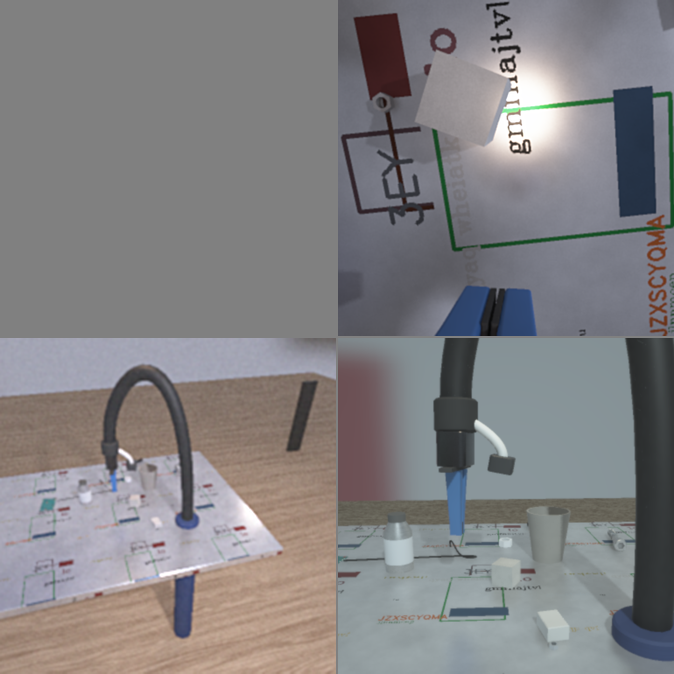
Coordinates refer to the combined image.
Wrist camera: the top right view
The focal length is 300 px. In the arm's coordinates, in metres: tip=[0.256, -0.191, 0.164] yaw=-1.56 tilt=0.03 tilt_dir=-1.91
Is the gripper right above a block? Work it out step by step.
Block: pixel (463, 99)
Spot straight below the gripper: (511, 220)
Gap right in the picture ≈ -0.024 m
Gap up in the picture ≈ 0.071 m
Picture right, in the arm's axes = (cos(yaw), sin(yaw)) = (cos(-1.56), sin(-1.56)) = (0.011, -1.000)
Picture up, in the arm's axes = (-sin(yaw), cos(yaw)) = (1.000, 0.011)
Move = gap right * picture right + gap up * picture up = -0.024 * (0.011, -1.000) + 0.071 * (1.000, 0.011) = (0.071, 0.025) m
Goal = tip + move = (0.256, -0.191) + (0.071, 0.025) = (0.327, -0.166) m
Length of the move = sqrt(0.071^2 + 0.025^2) = 0.075 m
Lined up (within 0.02 m)? 0.075 >= 0.02, so no
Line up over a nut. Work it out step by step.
Nut: pixel (377, 103)
Spot straight below the gripper: (511, 220)
Gap right in the picture ≈ -0.079 m
Gap up in the picture ≈ 0.067 m
Picture right, in the arm's axes = (cos(yaw), sin(yaw)) = (cos(-1.56), sin(-1.56)) = (0.011, -1.000)
Picture up, in the arm's axes = (-sin(yaw), cos(yaw)) = (1.000, 0.011)
Move = gap right * picture right + gap up * picture up = -0.079 * (0.011, -1.000) + 0.067 * (1.000, 0.011) = (0.066, 0.080) m
Goal = tip + move = (0.256, -0.191) + (0.066, 0.080) = (0.322, -0.111) m
Length of the move = sqrt(0.066^2 + 0.080^2) = 0.104 m
Already lined up (within 0.02 m)? 0.104 >= 0.02, so no
